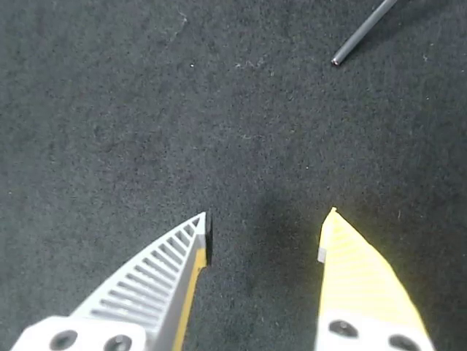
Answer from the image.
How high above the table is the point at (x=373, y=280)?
Its height is 65 millimetres.
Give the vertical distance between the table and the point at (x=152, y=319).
It's 79 millimetres up.
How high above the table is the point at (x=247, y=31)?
Its height is 0 millimetres.
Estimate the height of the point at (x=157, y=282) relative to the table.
It's 68 millimetres up.
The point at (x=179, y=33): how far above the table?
It's 0 millimetres up.
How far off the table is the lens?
The camera is at 159 millimetres.
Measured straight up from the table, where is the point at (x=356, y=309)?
Its height is 74 millimetres.
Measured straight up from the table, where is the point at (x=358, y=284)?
It's 65 millimetres up.
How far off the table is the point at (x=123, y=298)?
Its height is 74 millimetres.
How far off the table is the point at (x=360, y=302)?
Its height is 72 millimetres.
